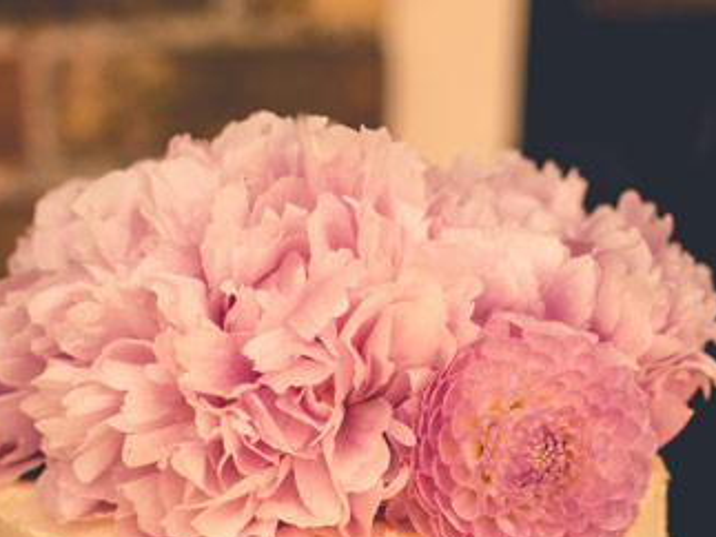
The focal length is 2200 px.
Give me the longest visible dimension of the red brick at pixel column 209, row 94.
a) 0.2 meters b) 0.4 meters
a)
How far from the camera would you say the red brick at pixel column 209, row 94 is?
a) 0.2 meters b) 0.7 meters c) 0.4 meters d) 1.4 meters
d)
